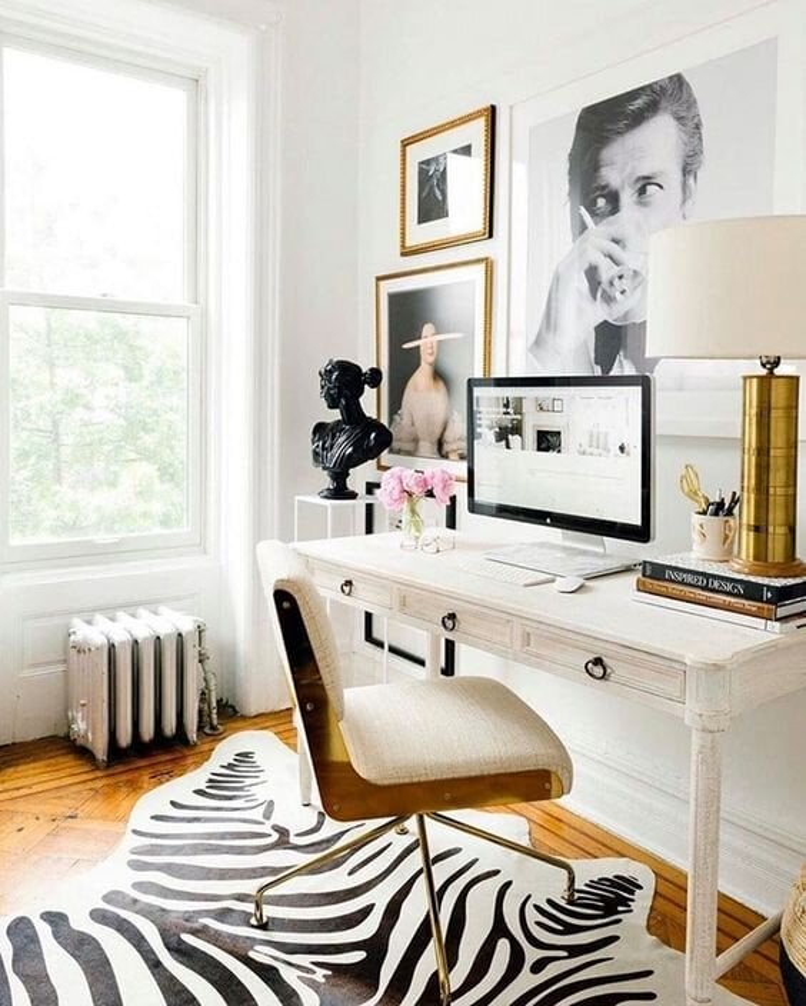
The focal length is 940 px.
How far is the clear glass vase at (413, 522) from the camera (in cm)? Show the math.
Edges: (410, 495), (413, 548)
Real size ≈ 15.2 cm
Size in pixels = sqrt((413 - 410)^2 + (548 - 495)^2) = 53 px
Depth = focal length * real size / size in pixels = 940 * 15.2 / 53 = 269.6 cm
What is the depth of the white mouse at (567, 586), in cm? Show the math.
Edges: (553, 585), (585, 585)
Real size ≈ 7.0 cm
Size in pixels = 585 - 553 = 32 px
Depth = focal length * real size / size in pixels = 940 * 7.0 / 32 = 205.6 cm
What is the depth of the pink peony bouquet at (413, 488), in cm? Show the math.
Edges: (378, 489), (453, 489)
Real size ≈ 21.2 cm
Size in pixels = 453 - 378 = 75 px
Depth = focal length * real size / size in pixels = 940 * 21.2 / 75 = 265.7 cm
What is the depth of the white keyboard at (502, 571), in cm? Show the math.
Edges: (461, 561), (551, 583)
Real size ≈ 22.2 cm
Size in pixels = sqrt((551 - 461)^2 + (583 - 561)^2) = 93 px
Depth = focal length * real size / size in pixels = 940 * 22.2 / 93 = 224.4 cm
